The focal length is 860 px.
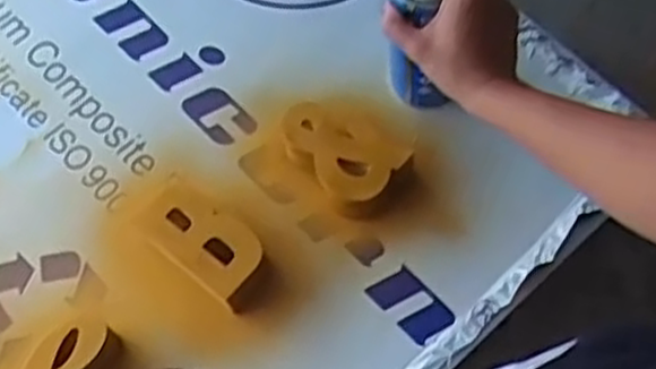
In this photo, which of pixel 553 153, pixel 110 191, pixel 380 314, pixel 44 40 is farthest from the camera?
pixel 44 40

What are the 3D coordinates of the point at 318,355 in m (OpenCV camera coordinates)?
(-0.008, 0.145, 0.719)

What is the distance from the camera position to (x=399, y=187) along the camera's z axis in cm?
78.2

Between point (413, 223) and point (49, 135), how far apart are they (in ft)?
1.177

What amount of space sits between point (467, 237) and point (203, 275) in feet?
0.773

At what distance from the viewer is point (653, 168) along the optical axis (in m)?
0.520

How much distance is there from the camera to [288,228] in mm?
769

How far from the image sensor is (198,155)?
0.806 m

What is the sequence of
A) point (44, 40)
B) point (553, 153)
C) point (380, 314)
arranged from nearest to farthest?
point (553, 153) → point (380, 314) → point (44, 40)

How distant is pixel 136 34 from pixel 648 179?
0.554m

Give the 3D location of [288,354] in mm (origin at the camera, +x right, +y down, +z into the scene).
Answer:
(-33, 144, 721)

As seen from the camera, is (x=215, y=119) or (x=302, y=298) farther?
(x=215, y=119)

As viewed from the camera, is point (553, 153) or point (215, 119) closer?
point (553, 153)

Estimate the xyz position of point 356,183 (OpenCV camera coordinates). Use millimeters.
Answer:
(25, 0, 736)

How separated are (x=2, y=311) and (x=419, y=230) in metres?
0.371

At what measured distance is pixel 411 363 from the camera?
0.704 metres

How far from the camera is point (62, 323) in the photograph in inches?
29.35

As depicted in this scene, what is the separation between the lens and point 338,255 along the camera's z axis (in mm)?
755

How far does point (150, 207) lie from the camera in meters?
0.764

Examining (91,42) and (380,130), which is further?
(91,42)

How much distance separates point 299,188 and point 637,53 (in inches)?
17.14

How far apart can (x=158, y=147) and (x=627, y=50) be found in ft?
1.716

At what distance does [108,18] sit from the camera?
35.10 inches
